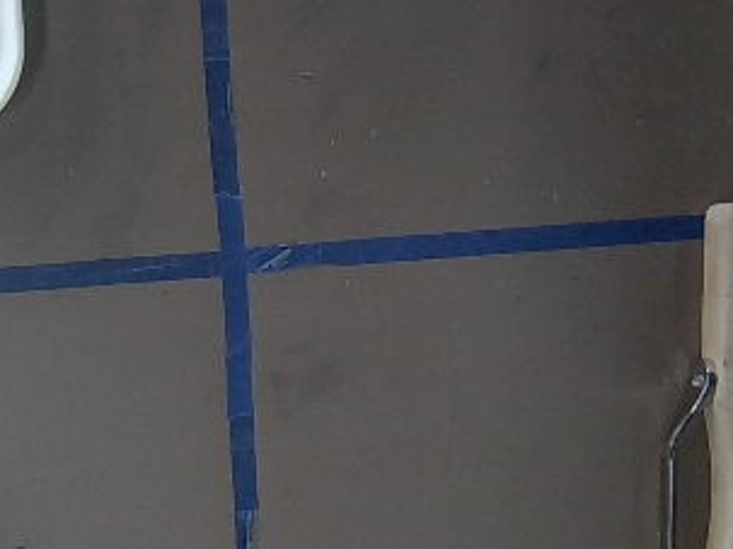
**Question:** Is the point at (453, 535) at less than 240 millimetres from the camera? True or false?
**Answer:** false

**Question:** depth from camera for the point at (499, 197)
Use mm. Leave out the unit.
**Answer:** 454

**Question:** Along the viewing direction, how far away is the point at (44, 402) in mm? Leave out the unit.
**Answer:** 428

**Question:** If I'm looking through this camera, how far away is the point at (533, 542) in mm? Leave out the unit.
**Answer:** 472

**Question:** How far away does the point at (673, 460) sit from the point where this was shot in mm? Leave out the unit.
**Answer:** 477

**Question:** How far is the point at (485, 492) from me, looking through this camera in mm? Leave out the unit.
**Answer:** 466

